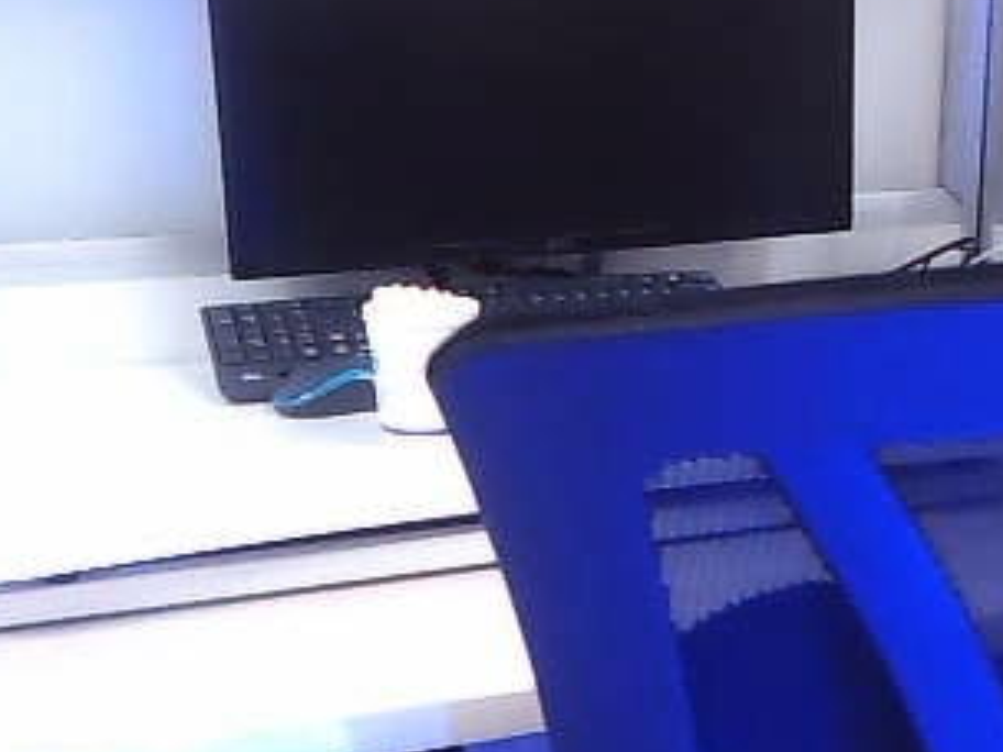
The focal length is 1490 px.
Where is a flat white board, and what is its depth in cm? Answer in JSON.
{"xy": [173, 476], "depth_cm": 95.9}
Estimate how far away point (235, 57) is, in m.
1.09
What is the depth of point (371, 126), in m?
1.13
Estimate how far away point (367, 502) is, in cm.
90.7
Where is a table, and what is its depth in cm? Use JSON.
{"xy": [41, 697], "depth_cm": 76.1}
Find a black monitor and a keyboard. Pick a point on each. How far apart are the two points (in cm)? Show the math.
Black monitor: at (529, 51), depth ≈ 115.2 cm
Keyboard: at (285, 341), depth ≈ 121.1 cm
Gap across the image ≈ 29.5 cm
Depth gap = 121.1 - 115.2 = 5.9 cm
Straight-line distance = √(gap across the image² + depth gap²) = √(29.5² + 5.9²) = 30.1 cm
